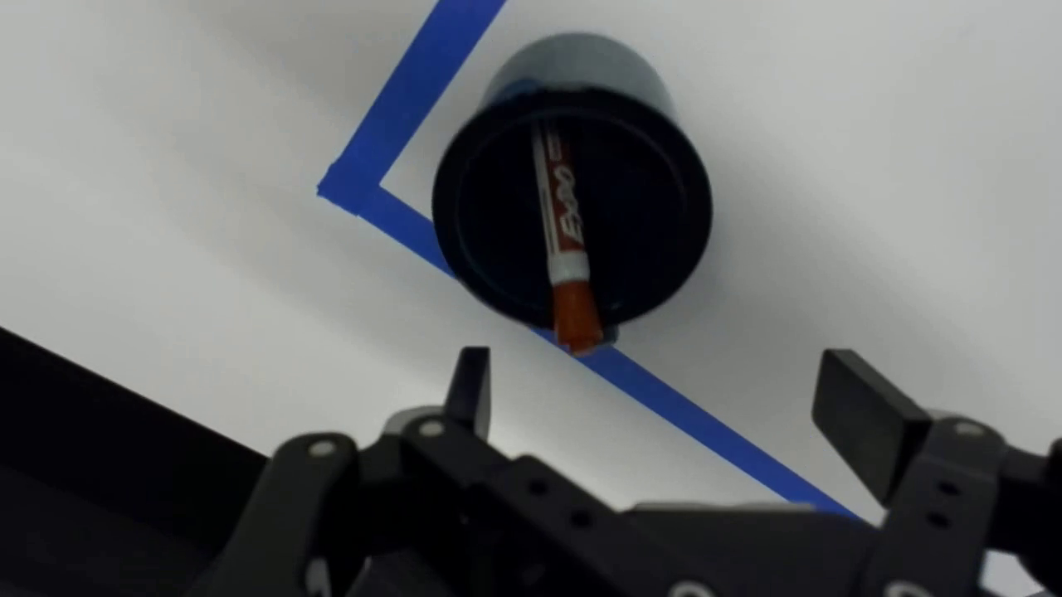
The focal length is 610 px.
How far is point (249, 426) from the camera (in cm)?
44.5
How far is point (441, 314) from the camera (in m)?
0.370
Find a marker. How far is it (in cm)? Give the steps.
Position in the image: (564, 216)
Endpoints: (541, 130), (583, 353)
Span in the image = √((583 − 541)² + (353 − 130)²) = 227 px
True span ≈ 9.3 cm
Distance = focal length × true span / span in the image = 610 × 9.3 / 227 = 25.0 cm
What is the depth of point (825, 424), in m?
0.155
